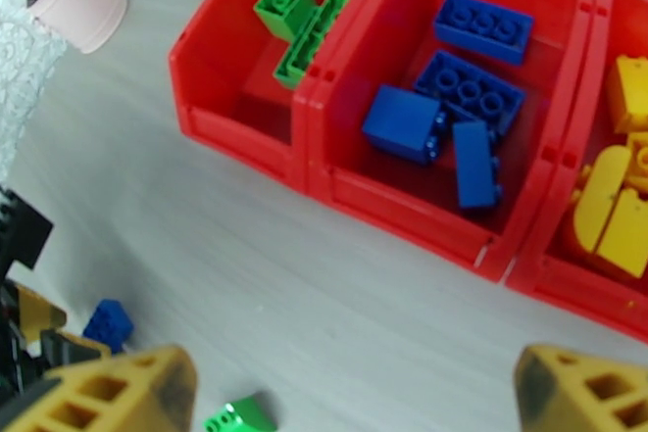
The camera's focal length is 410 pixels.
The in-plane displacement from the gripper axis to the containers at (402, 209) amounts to 0.8 in right and 1.2 in down.
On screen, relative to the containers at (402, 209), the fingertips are lower.
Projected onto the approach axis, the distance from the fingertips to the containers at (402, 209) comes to 4.8 in.
